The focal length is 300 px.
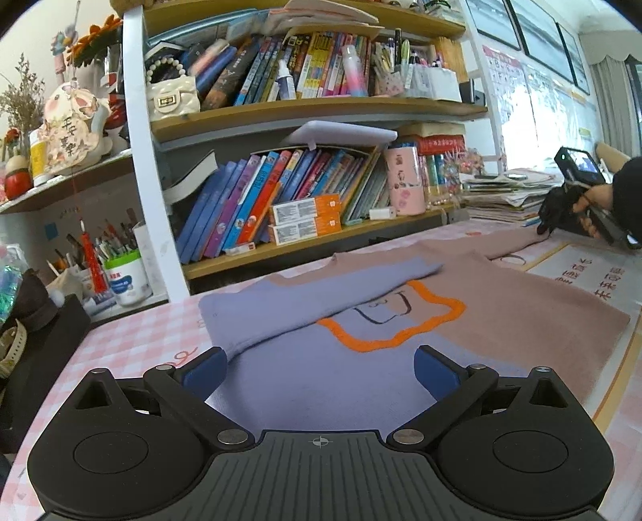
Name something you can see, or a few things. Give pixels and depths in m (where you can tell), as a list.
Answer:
- pink checked tablecloth (133, 341): 0.362 m
- outstretched mauve sleeve (510, 245): 0.468 m
- bookshelf (305, 116)
- sweater (502, 321): 0.241 m

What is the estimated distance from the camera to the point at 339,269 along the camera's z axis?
0.48 meters

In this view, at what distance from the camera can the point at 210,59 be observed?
0.47 metres

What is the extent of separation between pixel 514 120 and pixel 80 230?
193.0 centimetres

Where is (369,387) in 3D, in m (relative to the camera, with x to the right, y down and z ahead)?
(0.035, 0.080, 0.205)

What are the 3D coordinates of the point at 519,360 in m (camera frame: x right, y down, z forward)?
(0.148, 0.063, 0.182)

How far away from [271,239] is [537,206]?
2.092 feet

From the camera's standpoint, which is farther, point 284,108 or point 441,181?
point 441,181

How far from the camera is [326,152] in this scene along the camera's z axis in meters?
0.64

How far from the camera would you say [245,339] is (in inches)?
11.71

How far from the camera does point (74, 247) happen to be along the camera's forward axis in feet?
1.77

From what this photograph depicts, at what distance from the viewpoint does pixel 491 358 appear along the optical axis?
19.7 centimetres

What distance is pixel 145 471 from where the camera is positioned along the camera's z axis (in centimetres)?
4.1

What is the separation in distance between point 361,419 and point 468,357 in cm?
9.8

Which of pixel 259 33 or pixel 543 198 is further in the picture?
pixel 543 198

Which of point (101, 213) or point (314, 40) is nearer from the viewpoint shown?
point (314, 40)

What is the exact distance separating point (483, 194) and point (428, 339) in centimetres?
57.4

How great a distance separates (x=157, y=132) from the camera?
45.2 centimetres
